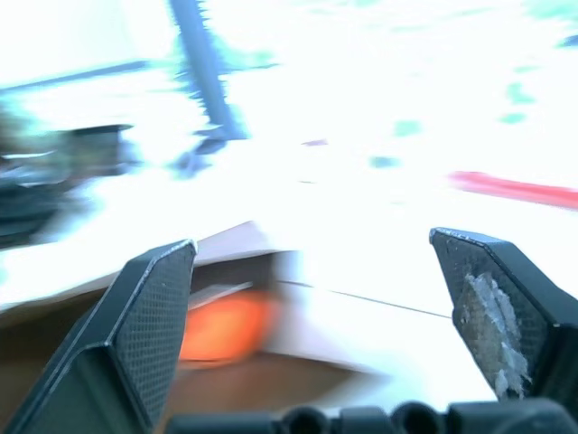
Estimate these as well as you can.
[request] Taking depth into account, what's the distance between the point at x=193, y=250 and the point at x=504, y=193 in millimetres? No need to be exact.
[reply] 360 millimetres
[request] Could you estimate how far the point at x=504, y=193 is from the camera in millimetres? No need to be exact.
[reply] 362 millimetres
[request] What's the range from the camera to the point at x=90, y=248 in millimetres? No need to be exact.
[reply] 471 millimetres
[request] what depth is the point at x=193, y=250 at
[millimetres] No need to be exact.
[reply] 109 millimetres
